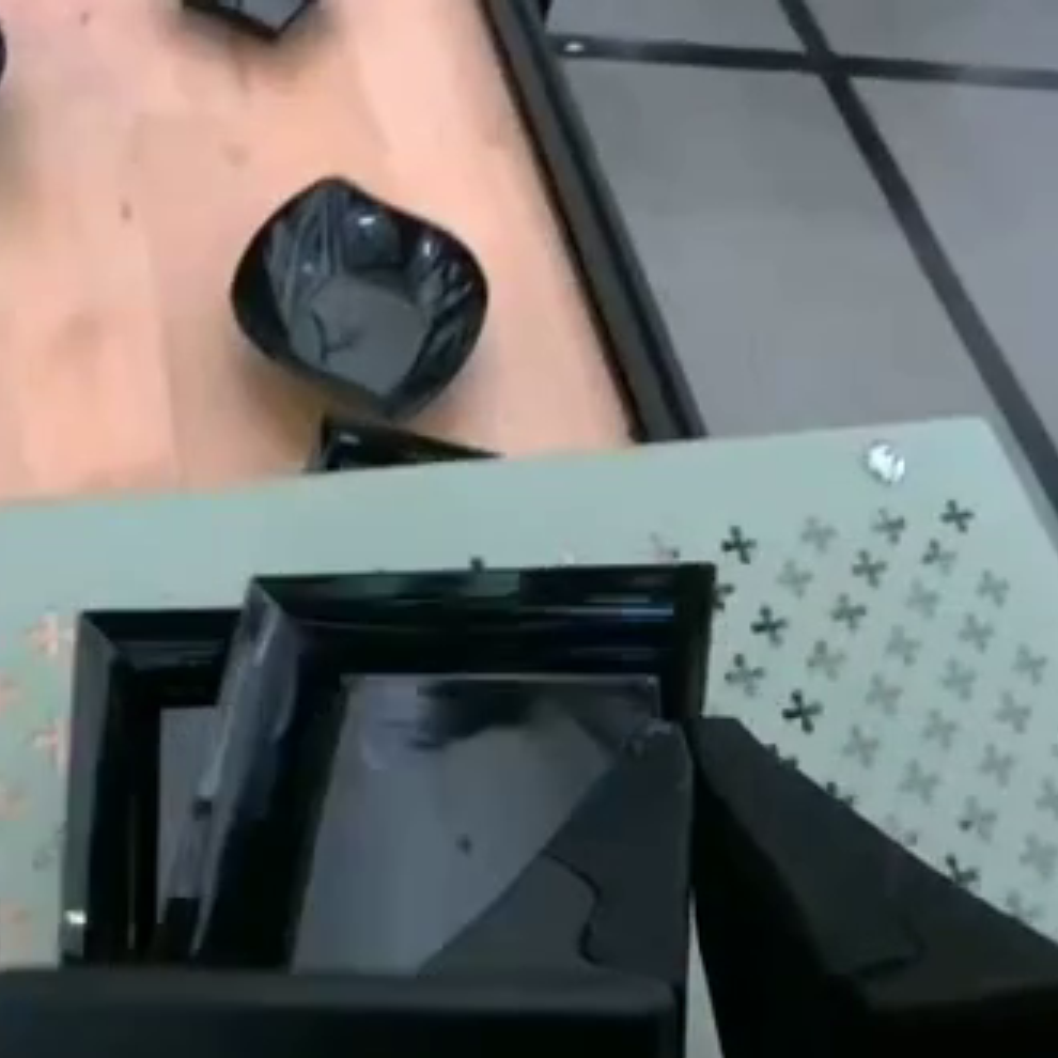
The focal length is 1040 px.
Looking at the rounded black plate at [363, 296], how wide is it, in centimetres? Leave out the unit.

8.3

Tell me how far into the scene the square black mini plate at [476, 806] sits, measured from the camera. (Unit: centimetres) Leave out the unit.

12.8

In this picture, how far from the camera is the rounded black plate at [363, 296], in centimetres? Leave out the unit.

36.2

